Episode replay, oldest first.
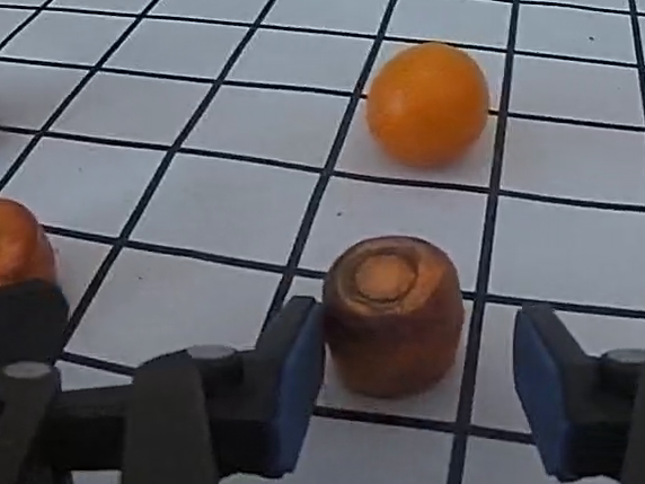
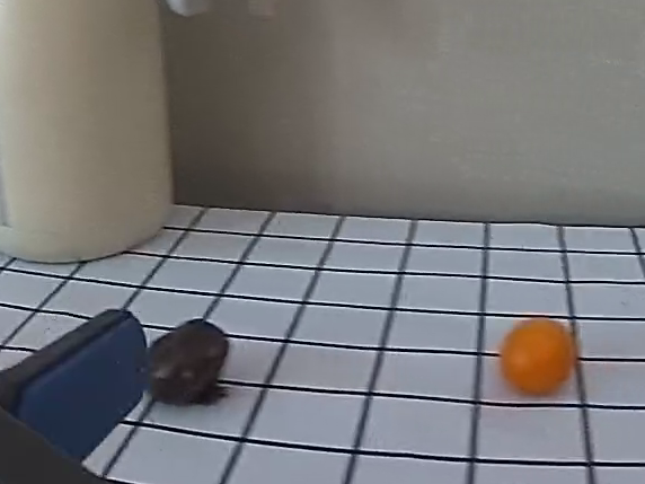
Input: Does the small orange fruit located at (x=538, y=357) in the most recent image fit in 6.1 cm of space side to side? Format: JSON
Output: {"estimate": true}
